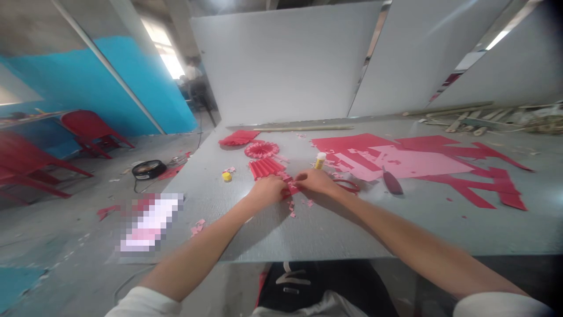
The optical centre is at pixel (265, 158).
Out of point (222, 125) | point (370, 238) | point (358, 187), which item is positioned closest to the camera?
point (370, 238)

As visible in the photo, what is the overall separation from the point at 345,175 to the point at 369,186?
0.068 m

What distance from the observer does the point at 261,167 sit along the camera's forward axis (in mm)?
508

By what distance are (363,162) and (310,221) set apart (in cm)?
34.9

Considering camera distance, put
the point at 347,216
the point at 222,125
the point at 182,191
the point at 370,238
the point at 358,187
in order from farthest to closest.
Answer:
the point at 222,125 → the point at 182,191 → the point at 358,187 → the point at 347,216 → the point at 370,238

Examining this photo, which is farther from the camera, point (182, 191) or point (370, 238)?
point (182, 191)

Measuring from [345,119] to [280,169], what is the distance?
74.0 cm

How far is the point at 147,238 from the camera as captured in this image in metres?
0.356

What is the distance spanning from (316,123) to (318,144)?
307 millimetres

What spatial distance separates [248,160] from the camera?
564 millimetres

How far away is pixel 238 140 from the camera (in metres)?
0.712

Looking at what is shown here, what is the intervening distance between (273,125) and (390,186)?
70.7 centimetres

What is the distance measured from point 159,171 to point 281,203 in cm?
206.3

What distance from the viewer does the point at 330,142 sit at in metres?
0.654

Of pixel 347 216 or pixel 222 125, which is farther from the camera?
pixel 222 125

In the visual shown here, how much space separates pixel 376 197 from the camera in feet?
1.212

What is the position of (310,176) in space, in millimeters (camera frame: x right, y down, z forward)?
(118, 62, 369)

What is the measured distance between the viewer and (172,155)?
2.309 m

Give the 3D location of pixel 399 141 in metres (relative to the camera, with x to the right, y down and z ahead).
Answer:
(0.599, -0.105, 0.628)

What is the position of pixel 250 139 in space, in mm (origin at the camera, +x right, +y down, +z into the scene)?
(-77, -129, 713)

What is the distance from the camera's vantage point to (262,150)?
60.5 cm

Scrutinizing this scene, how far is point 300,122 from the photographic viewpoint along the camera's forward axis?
0.905m
